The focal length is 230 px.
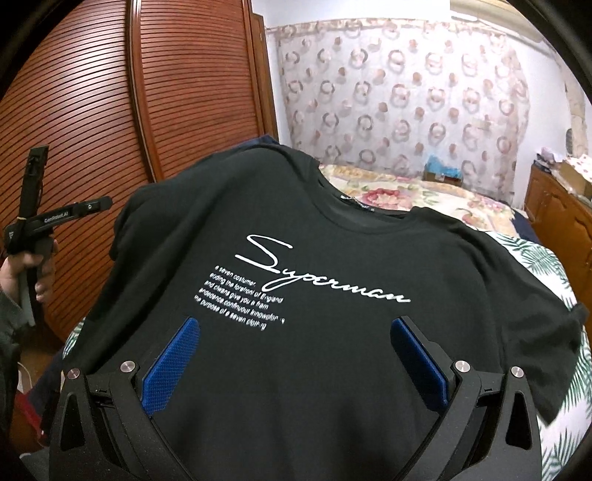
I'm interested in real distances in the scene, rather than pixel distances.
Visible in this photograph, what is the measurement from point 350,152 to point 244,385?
2068 millimetres

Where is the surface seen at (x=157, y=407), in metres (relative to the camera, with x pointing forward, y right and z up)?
(0.062, -0.052, -0.058)

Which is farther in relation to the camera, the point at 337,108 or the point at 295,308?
the point at 337,108

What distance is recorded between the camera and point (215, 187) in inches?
13.20

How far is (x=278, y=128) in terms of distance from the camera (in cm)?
206.0

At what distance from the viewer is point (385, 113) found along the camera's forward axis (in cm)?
152.9

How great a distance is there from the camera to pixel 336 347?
206 millimetres

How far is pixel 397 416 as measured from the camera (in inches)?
5.63

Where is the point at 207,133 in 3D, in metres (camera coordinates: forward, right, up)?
(0.905, -0.407, 0.554)

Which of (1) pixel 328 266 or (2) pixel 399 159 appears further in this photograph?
(2) pixel 399 159

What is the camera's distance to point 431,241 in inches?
11.93

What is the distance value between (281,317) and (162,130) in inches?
34.75

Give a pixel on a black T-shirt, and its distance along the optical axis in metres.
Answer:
[333,333], 0.219 metres

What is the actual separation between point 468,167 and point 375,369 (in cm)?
193.5

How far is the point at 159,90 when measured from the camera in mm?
617

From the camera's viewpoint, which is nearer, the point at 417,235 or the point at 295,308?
the point at 295,308

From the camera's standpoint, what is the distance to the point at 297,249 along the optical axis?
0.33 metres

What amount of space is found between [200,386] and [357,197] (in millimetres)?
1006

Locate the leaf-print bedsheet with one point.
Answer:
(548, 266)
